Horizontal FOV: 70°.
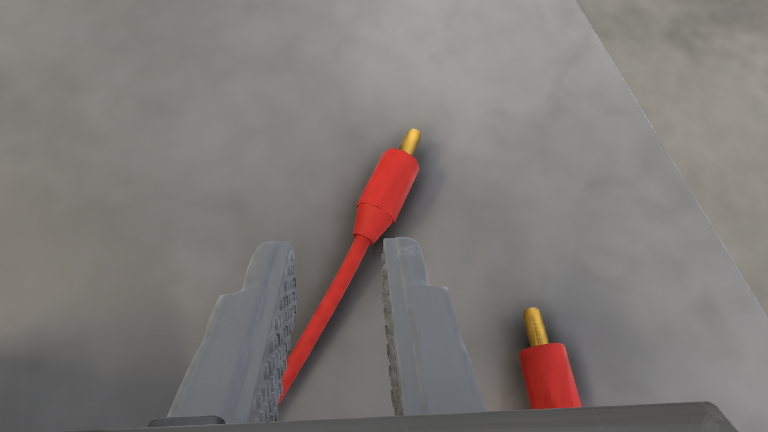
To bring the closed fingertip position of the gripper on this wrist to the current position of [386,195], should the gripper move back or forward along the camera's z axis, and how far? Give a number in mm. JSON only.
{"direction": "forward", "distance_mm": 59}

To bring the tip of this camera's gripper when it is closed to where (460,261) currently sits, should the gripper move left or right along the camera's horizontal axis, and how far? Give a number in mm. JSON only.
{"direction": "right", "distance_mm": 45}

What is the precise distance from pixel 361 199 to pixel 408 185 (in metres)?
0.02

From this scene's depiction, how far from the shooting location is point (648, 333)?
0.22m

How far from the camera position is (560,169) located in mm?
248

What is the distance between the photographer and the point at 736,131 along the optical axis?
125.4 cm

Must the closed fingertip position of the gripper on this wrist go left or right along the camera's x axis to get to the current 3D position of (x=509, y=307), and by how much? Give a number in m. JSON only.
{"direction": "right", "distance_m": 0.063}

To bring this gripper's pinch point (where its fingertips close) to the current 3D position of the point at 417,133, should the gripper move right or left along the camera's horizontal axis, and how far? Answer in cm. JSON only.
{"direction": "right", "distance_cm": 2.8}

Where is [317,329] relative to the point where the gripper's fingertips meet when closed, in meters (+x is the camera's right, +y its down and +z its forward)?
(-0.012, 0.027, 0.045)

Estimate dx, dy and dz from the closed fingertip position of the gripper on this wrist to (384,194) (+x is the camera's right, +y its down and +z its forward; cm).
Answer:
(1.3, -2.4, 5.9)

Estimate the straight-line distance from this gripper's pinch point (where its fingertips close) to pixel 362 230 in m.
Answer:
0.06

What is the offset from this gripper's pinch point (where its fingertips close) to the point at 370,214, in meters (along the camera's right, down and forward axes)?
(0.008, -0.016, 0.057)

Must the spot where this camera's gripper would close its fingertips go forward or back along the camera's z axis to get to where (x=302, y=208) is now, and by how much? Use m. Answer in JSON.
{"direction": "forward", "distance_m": 0.074}

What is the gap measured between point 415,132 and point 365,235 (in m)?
0.05

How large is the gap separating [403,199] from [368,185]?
0.02 meters

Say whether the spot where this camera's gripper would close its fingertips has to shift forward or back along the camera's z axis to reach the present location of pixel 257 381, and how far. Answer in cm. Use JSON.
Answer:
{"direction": "back", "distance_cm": 6.1}

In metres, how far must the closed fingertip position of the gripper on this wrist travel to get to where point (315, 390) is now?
0.07

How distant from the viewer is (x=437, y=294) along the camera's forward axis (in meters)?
0.13

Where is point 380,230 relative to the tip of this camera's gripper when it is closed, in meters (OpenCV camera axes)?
(0.012, -0.010, 0.059)

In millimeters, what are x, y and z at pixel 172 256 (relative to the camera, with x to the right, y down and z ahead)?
(-87, 17, 226)
